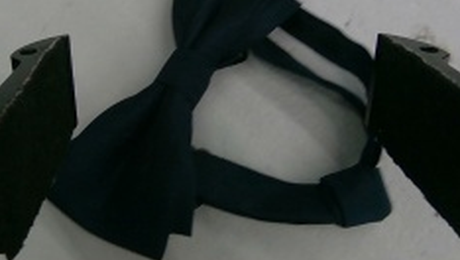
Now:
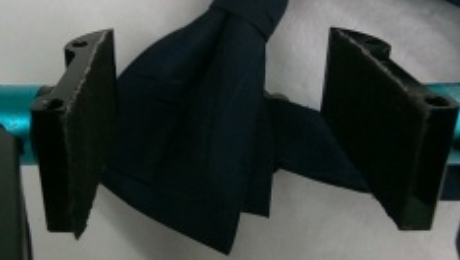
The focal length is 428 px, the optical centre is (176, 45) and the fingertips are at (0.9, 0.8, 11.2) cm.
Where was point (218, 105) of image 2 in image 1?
[157, 152]
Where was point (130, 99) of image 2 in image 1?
[90, 146]
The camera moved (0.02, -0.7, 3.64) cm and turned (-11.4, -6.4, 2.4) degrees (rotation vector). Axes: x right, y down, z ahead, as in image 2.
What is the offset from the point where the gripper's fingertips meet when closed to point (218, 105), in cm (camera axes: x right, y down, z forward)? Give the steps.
In image 1: (157, 152)
Lens distortion: small
Without the rotation = (157, 152) rotated by (11.4, 6.4, -2.4) degrees = (207, 64)
Parallax in y = 64 - 105 = -41 px
Pixels from centre = 64 - 45 = 19 px
Depth = (focal length * move down - pixels from centre * move ahead) / parallax = (428 * (-0.7) - 19 * 3.64) / (-41) = (-299.6 - 69.16) / (-41) = -368.76 / (-41) = 9.0 cm
Right of the camera = (x - centre x) * depth / focal length = (218 - 176) * 9.0 / 428 = 0.9 cm
Down from the camera = (y - centre y) * depth / focal length = (105 - 45) * 9.0 / 428 = 1.3 cm
Offset = (right, down, depth) - fingertips = (0.9, 1.3, 9.0) - (0.9, 0.8, 11.2) = (0.0, 0.5, -2.2) cm
If I closed now, would that point be between the fingertips? yes
